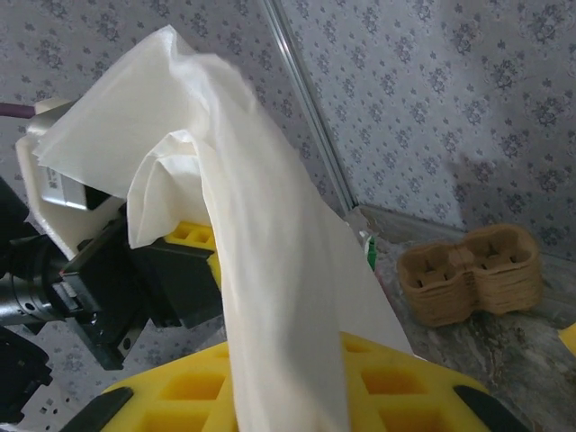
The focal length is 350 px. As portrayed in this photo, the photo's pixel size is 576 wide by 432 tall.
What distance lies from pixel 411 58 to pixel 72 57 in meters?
0.629

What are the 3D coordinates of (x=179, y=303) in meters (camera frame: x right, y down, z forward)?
(-0.058, 0.047, 0.187)

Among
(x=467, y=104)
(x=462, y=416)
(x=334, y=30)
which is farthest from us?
(x=334, y=30)

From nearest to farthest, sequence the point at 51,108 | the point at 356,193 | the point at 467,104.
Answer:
the point at 51,108, the point at 467,104, the point at 356,193

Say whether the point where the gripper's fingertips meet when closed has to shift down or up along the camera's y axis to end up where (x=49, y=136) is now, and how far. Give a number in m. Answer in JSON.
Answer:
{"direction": "up", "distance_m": 0.068}

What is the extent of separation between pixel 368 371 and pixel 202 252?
11.5cm

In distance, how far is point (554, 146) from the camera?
0.562 meters

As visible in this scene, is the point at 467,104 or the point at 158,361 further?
the point at 158,361

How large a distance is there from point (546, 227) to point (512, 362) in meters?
0.274

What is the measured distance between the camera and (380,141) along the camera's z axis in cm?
86.3

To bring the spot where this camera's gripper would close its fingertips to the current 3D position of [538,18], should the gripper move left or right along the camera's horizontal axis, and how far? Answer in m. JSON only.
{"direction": "right", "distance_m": 0.339}

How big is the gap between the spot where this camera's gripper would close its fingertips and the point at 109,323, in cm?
12.0

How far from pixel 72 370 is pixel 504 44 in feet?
3.343

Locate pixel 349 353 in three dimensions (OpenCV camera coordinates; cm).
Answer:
(1.3, 3.0, 7.8)

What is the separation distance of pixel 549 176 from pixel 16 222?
72.9 cm

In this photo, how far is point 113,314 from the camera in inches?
6.81

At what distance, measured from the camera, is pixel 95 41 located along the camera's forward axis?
2.152 feet

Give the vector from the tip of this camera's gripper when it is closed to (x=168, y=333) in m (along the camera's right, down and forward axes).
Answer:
(-0.302, 0.257, 0.781)

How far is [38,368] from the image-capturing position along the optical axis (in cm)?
44.5

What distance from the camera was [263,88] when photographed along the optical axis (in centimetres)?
87.4

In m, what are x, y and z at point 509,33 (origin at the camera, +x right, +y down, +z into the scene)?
(0.325, -0.269, 0.512)

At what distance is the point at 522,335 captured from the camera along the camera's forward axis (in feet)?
1.904

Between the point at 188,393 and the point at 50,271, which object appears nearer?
the point at 188,393

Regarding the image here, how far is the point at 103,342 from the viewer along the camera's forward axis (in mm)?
173

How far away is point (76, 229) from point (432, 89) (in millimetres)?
665

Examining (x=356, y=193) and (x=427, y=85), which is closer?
(x=427, y=85)

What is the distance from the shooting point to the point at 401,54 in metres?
0.666
